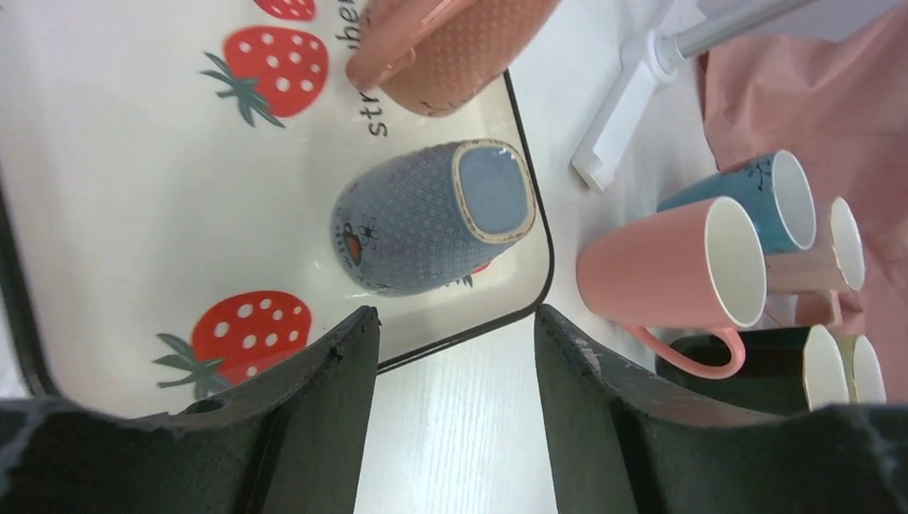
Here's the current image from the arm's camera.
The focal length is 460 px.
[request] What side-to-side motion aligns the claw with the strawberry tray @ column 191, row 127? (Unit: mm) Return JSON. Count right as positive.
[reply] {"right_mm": -116}
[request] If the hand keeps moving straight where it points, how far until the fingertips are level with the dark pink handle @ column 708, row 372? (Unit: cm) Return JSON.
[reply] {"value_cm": 5.5}
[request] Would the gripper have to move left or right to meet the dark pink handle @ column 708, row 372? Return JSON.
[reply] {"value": "right"}
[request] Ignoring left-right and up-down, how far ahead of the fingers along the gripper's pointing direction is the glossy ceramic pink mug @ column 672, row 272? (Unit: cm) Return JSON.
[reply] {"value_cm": 8.6}
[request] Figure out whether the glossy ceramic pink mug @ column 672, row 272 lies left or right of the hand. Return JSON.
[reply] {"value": "right"}
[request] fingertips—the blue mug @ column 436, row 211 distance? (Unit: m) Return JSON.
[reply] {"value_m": 0.047}
